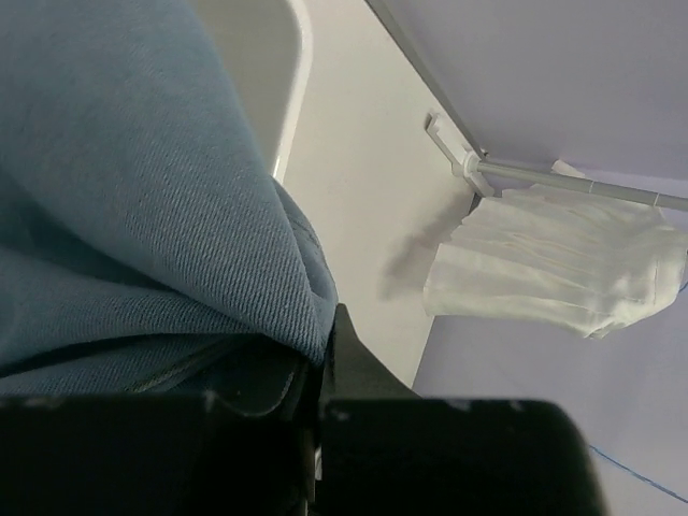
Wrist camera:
Q: Please report the distance between the lens and the denim at (140, 215).
Options: 2.3 inches | 6.9 inches | 4.0 inches
A: 4.0 inches
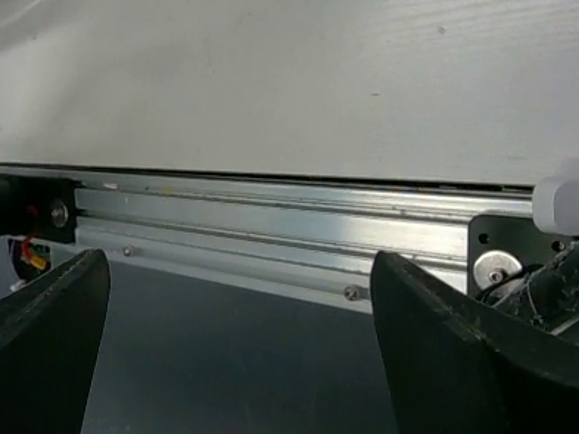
Q: Please report the distance between the lens and the metal rail at (261, 215).
Options: 72.5 inches | 45.6 inches | 28.6 inches | 18.0 inches
A: 18.0 inches
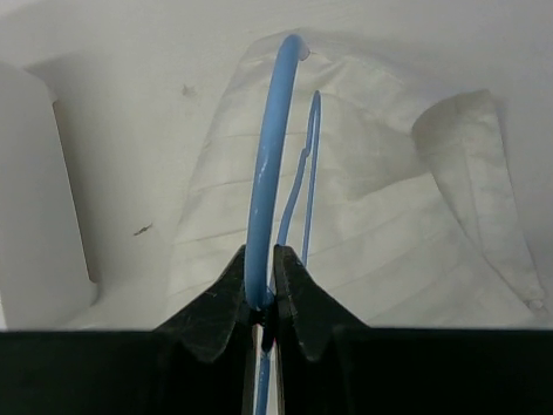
Q: Please report the distance between the lens and the white pleated fabric skirt at (363, 216).
Options: 9.4 inches | 18.8 inches | 4.7 inches | 2.4 inches
A: 18.8 inches
